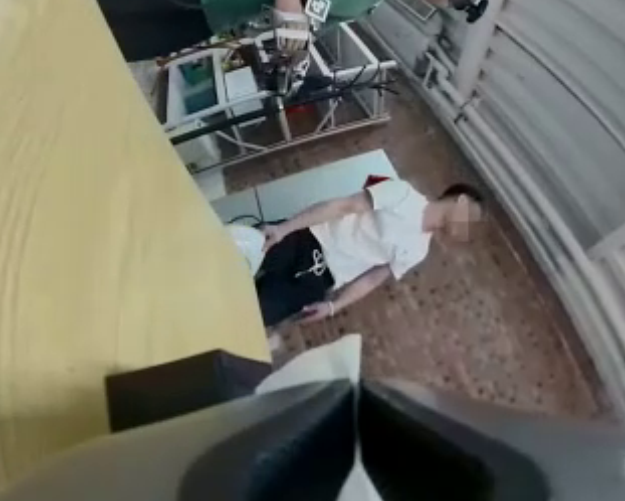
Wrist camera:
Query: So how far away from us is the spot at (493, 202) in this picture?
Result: about 223 cm
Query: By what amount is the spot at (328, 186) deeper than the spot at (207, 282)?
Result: about 133 cm
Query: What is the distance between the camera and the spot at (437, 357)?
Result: about 183 cm
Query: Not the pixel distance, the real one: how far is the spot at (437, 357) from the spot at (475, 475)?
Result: about 203 cm
